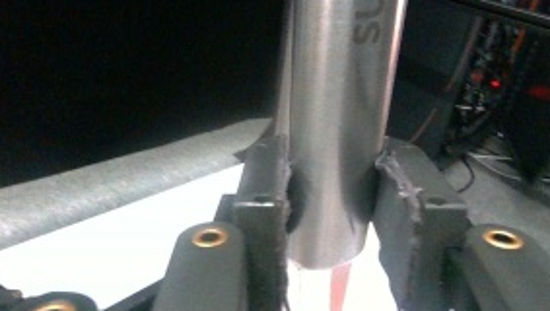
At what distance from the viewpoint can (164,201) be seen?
527 mm

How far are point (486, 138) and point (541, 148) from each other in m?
0.521

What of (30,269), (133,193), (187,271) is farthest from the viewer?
(133,193)

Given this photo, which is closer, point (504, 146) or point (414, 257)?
point (414, 257)

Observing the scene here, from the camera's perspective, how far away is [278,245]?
78 millimetres

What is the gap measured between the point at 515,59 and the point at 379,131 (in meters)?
2.070

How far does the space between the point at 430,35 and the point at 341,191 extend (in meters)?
1.491

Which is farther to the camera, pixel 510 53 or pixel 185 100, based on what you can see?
pixel 510 53

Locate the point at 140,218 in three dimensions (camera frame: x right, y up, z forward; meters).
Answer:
(-0.156, -0.074, 0.498)

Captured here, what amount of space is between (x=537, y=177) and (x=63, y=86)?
162.9 cm

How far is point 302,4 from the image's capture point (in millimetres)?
83

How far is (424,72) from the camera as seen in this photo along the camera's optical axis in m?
1.491

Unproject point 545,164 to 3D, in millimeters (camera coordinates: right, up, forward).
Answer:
(971, -32, 1480)

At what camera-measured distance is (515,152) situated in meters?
1.766

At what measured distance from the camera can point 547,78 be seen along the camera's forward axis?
161.2cm

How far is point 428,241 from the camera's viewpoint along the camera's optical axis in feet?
0.244

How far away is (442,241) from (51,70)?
1.298m

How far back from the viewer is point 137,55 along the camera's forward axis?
4.340 feet

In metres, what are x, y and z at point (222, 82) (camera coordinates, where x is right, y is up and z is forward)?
(-0.198, 0.277, 1.616)

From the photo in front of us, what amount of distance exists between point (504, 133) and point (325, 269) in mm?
2159

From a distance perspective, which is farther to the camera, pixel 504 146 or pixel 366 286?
pixel 504 146

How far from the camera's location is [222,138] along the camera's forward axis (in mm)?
1683

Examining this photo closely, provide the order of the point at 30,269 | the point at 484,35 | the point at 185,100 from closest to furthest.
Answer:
the point at 30,269 < the point at 185,100 < the point at 484,35
